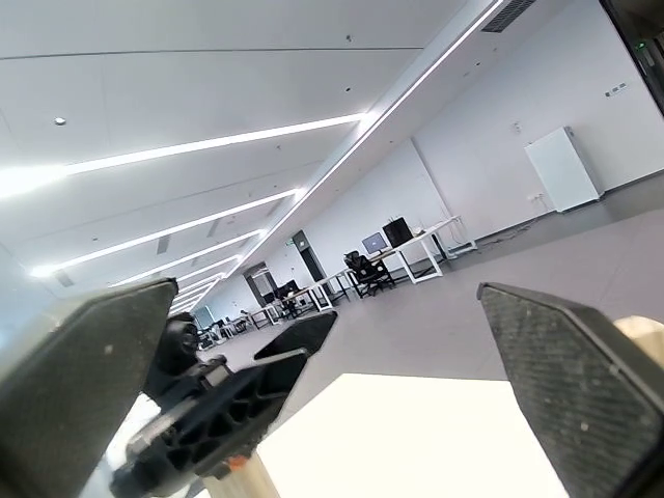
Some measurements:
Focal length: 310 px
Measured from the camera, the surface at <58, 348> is 5 cm away.
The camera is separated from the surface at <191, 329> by 19 cm.
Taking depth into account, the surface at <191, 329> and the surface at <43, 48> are 241 cm apart.
